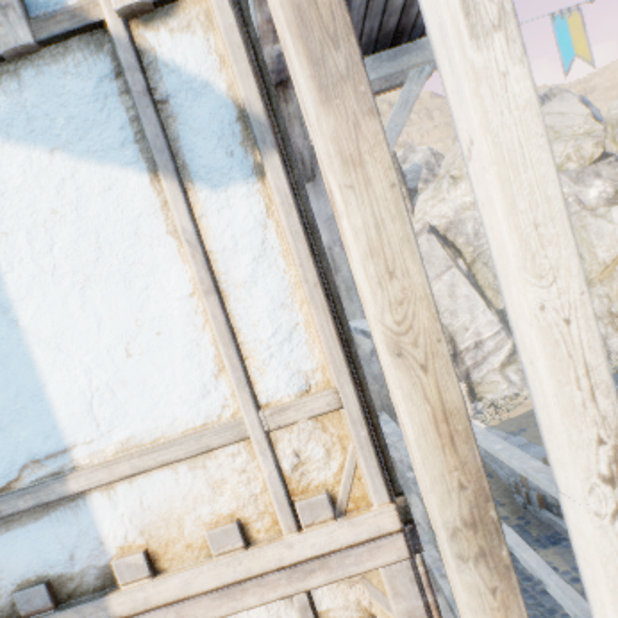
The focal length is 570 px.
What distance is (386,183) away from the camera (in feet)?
7.65

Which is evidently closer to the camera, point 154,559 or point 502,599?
point 502,599

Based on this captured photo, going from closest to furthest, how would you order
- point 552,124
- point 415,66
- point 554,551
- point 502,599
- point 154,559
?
point 502,599 → point 154,559 → point 415,66 → point 554,551 → point 552,124

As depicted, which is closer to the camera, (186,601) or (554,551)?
(186,601)

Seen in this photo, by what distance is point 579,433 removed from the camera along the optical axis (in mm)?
2310

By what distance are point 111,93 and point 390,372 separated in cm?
163

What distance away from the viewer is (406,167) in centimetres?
4469

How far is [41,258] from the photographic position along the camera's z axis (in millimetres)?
2510

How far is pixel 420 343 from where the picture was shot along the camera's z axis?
2311 millimetres

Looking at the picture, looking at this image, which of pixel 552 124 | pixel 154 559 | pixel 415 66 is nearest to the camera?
pixel 154 559

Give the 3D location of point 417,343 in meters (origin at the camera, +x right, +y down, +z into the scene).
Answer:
(0.44, 0.15, 2.31)

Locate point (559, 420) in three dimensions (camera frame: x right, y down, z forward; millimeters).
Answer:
(1036, 471, 2311)

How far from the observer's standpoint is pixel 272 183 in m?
2.49

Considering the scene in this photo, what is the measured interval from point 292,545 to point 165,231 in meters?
1.48

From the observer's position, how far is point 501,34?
7.75 ft

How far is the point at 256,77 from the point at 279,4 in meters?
0.28

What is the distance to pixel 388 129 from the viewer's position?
516cm

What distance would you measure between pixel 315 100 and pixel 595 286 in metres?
33.5

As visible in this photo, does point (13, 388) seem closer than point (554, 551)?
Yes

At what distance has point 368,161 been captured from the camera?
233 cm

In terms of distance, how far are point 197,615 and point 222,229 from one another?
1.72 metres

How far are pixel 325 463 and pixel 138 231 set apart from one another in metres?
1.29

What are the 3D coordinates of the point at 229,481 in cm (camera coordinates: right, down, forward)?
(-36, 78, 248)
